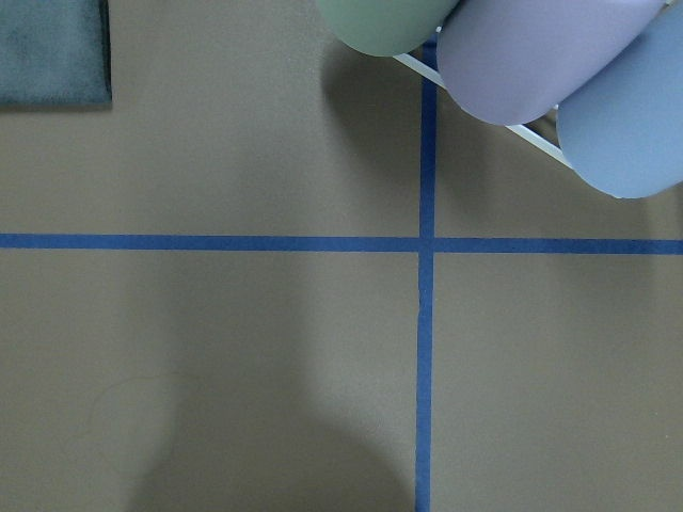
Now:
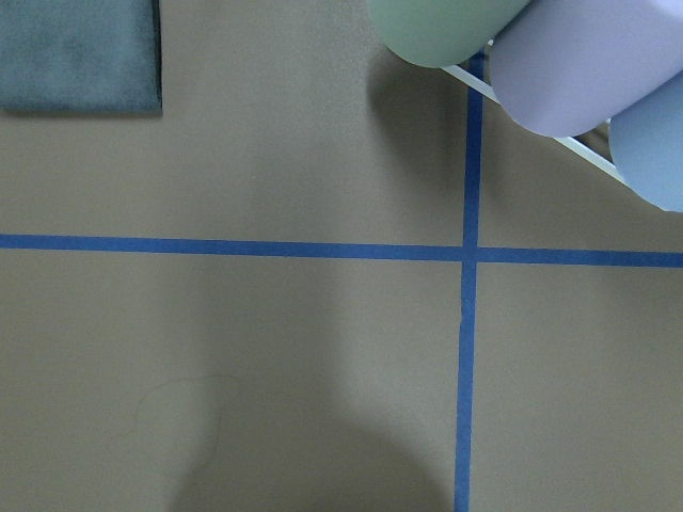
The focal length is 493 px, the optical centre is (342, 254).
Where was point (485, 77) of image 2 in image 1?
[435, 65]
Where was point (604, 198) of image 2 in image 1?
[557, 187]
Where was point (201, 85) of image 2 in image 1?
[151, 77]
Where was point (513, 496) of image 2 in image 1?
[474, 484]
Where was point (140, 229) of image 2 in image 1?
[91, 225]
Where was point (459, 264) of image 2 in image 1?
[416, 254]
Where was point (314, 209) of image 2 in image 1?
[270, 202]
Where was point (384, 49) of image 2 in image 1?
[336, 39]
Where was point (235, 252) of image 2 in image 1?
[190, 247]
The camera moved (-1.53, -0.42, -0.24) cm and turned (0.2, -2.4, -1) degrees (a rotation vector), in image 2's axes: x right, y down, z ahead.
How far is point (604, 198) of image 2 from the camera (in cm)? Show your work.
Match in image 1: (557, 187)
Lens distortion: small
Corrected for the turn = (557, 187) rotated by (-0.2, 2.4, 1) degrees = (583, 191)
Disparity in x = 583 - 604 = -21 px
Pixels from centre = 583 - 342 = 241 px
Depth = (focal length * move right - pixels from centre * move ahead) / disparity = (493 * (-1.53) - 241 * (-0.24)) / (-21) = (-754.29 - (-57.84)) / (-21) = -696.45 / (-21) = 33.2 cm
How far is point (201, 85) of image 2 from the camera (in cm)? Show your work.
Match in image 1: (151, 77)
Lens distortion: small
Corrected for the turn = (151, 77) rotated by (-0.2, 2.4, 1) degrees = (178, 79)
Disparity in x = 178 - 201 = -23 px
Pixels from centre = 178 - 342 = -164 px
Depth = (focal length * move right - pixels from centre * move ahead) / disparity = (493 * (-1.53) - (-164) * (-0.24)) / (-23) = (-754.29 - 39.36) / (-23) = -793.65 / (-23) = 34.5 cm
